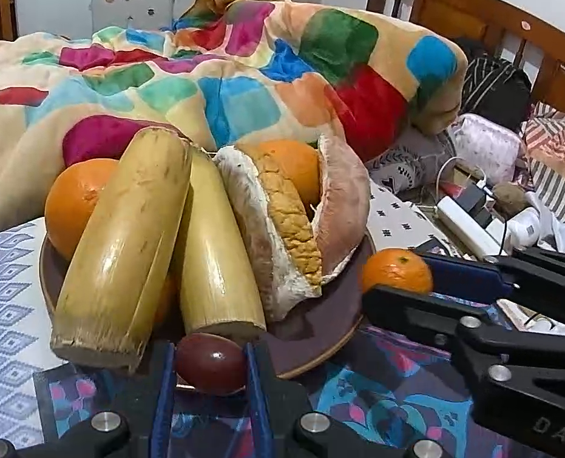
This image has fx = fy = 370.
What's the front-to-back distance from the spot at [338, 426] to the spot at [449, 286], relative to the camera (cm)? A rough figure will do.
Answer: 9 cm
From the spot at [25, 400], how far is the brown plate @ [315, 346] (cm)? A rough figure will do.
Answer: 14 cm
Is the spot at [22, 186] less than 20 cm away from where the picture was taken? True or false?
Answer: false
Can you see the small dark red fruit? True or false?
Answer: true
